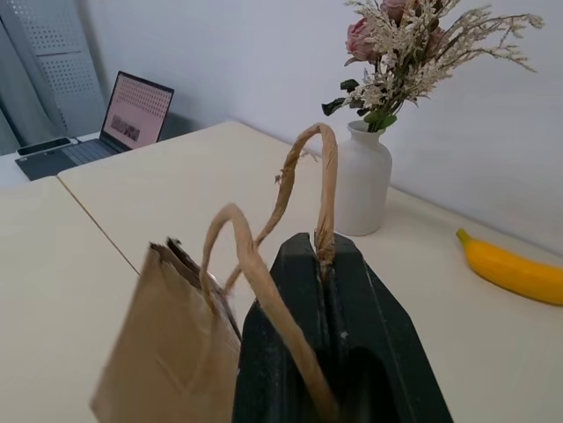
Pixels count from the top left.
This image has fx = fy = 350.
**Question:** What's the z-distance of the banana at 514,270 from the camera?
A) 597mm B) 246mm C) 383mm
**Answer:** C

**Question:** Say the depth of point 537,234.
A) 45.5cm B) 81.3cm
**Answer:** A

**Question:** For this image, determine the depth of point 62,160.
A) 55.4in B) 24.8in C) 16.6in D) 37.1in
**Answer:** D

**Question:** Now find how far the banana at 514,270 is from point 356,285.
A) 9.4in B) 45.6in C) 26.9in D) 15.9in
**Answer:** D

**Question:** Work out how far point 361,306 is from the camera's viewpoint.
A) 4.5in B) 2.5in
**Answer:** B

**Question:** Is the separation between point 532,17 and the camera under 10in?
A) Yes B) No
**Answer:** B

